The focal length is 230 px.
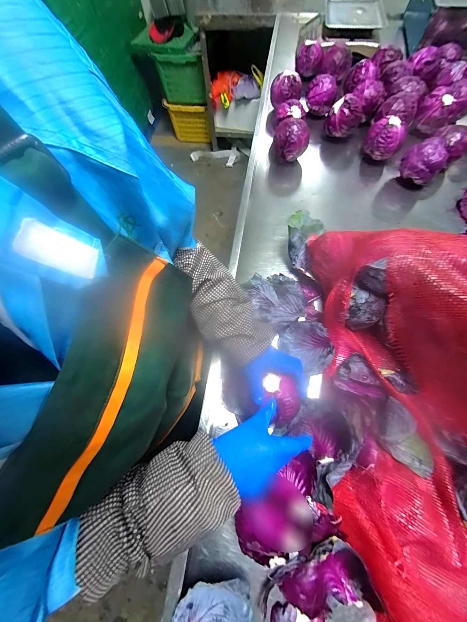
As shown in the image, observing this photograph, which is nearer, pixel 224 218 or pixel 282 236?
pixel 282 236

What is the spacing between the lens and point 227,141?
1919 mm

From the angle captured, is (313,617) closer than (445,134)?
Yes

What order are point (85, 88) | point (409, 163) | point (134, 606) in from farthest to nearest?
point (134, 606)
point (409, 163)
point (85, 88)

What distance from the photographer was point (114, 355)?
18.1 cm

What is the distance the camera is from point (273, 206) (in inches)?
28.16

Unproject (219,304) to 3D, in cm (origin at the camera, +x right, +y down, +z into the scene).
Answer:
(-2.3, -1.1, 37.1)

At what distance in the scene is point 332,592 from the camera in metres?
0.349

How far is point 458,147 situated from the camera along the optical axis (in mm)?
632

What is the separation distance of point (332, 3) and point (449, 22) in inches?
18.03

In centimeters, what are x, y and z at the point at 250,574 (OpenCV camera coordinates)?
(2.7, 41.8, 36.8)

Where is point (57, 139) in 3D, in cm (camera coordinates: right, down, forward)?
(-10.8, -10.5, 14.2)

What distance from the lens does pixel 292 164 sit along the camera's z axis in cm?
79.0

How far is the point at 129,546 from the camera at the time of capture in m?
0.232

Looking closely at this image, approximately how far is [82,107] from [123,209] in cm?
6.7

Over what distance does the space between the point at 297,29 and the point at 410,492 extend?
1809 millimetres

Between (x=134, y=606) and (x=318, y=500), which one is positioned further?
(x=134, y=606)

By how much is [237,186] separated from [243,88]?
1.882 feet

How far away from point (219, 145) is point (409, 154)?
1717mm

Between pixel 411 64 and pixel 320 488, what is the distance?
4.243 ft

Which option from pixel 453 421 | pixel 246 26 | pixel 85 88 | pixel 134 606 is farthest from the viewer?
pixel 246 26

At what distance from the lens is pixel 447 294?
34.9 cm

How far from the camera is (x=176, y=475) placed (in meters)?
0.271
